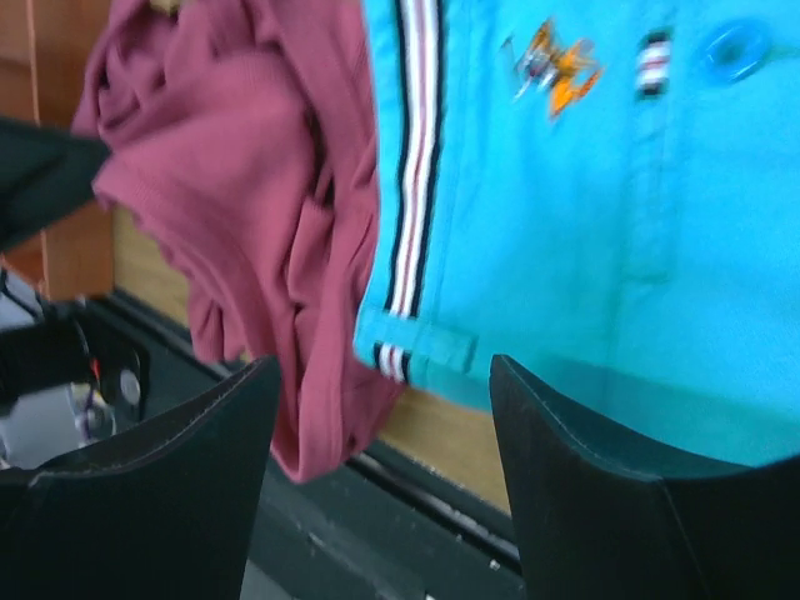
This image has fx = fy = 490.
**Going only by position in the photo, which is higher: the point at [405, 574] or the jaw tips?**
The jaw tips

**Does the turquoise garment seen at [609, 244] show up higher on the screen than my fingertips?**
Yes

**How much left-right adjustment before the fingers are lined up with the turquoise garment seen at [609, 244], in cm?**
Right 7.4 cm

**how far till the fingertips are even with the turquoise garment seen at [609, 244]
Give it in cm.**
3.7 cm

